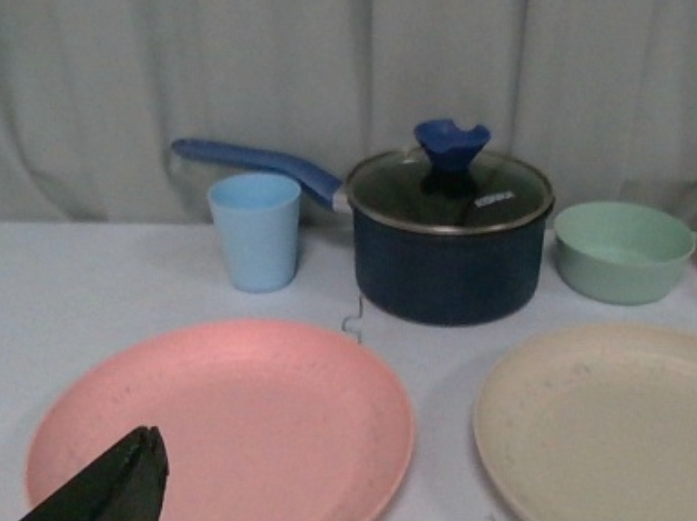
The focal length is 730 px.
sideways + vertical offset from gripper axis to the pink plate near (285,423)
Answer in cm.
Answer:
Left: 7.1 cm, then down: 25.0 cm.
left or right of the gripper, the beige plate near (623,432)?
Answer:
Right.
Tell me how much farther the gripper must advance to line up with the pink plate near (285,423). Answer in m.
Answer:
0.289 m.
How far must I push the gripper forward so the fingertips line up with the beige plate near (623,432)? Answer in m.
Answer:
0.277 m.
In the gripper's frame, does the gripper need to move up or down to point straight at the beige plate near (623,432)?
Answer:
Down.
